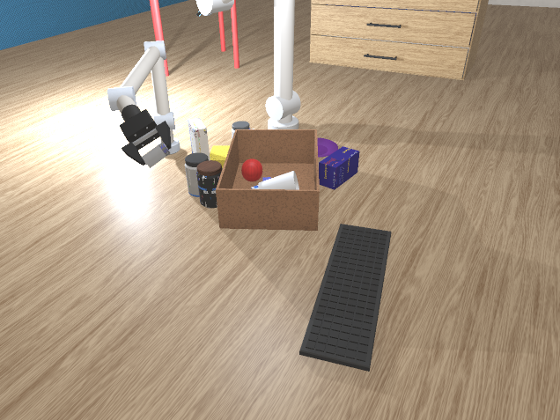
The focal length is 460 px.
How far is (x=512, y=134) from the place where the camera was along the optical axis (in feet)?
5.522

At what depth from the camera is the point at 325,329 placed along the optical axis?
0.891 meters

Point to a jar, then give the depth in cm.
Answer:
[208, 182], 124.0 cm

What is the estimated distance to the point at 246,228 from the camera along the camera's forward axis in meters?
1.205

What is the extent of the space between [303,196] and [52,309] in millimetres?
632

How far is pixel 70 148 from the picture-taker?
1.643 meters

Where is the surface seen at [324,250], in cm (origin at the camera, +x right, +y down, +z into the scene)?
(10.9, 10.0, 112.7)

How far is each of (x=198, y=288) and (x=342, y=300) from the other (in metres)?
0.318

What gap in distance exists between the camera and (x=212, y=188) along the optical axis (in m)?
1.252

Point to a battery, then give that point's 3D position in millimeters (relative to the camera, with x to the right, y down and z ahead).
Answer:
(156, 155), at (-294, -129, 1068)

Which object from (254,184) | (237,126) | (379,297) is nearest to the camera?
(379,297)

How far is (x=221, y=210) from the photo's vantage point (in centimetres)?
117.8

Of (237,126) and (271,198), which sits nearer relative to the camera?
(271,198)

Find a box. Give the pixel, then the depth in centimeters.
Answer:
(338,167), 134.0 centimeters

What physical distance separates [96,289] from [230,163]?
52.4cm

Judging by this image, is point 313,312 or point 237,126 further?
point 237,126

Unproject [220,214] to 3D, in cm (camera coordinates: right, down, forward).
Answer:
(-15.6, 1.2, 118.4)

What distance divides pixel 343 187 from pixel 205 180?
42.2cm

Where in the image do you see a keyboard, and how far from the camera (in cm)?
(349, 298), 96.7 cm

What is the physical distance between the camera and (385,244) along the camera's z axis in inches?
44.10

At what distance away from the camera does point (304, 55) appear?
2645 mm
